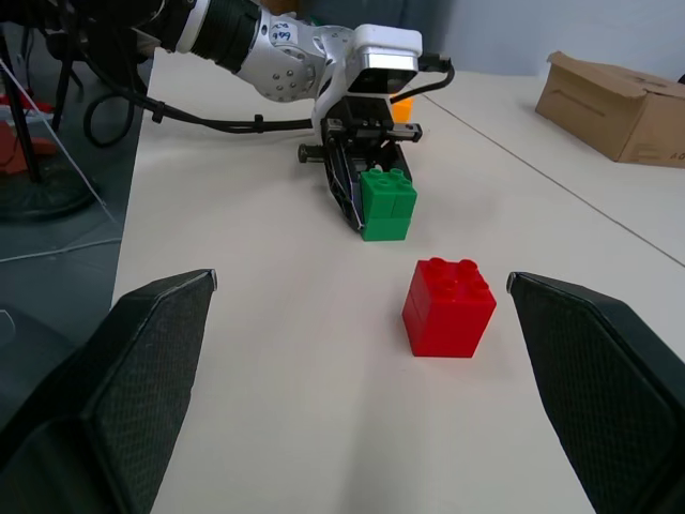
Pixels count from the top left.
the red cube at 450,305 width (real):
46mm
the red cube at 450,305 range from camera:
188mm
